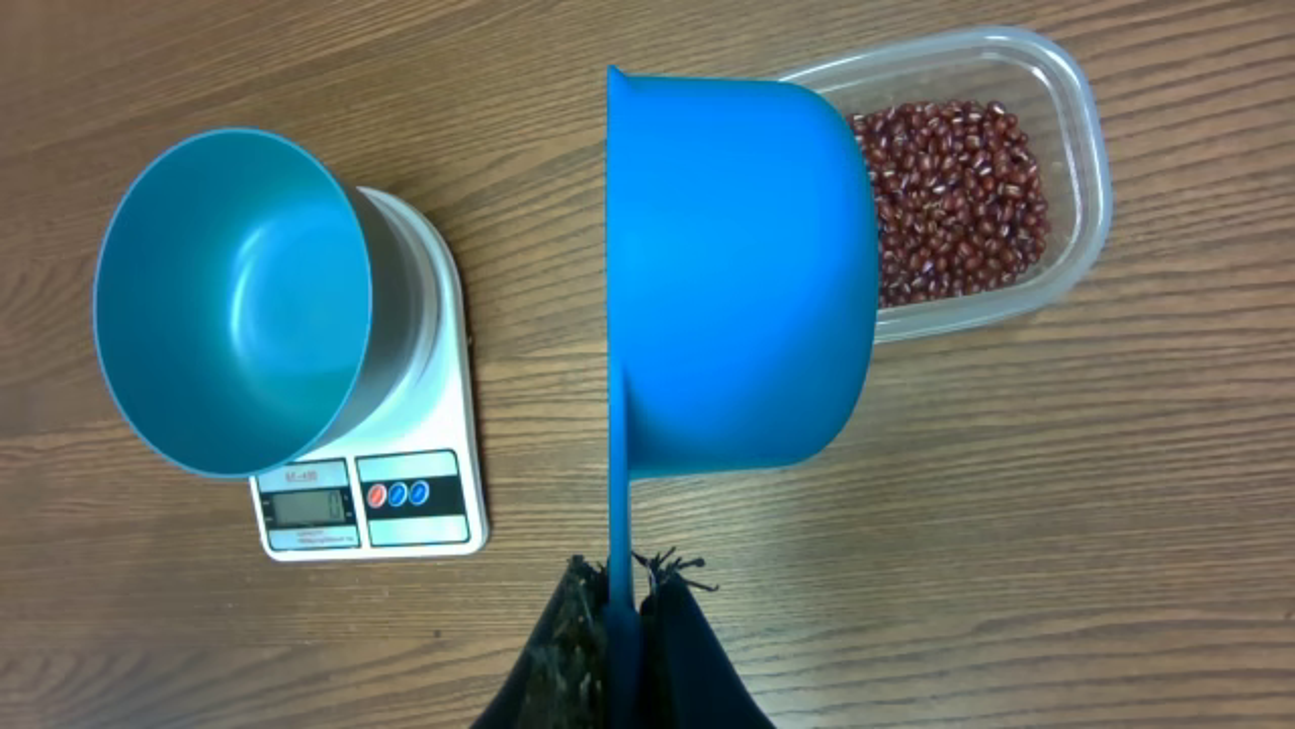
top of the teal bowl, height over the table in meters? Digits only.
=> 0.107
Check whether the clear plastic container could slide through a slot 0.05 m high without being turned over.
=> no
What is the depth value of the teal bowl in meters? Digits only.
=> 0.385
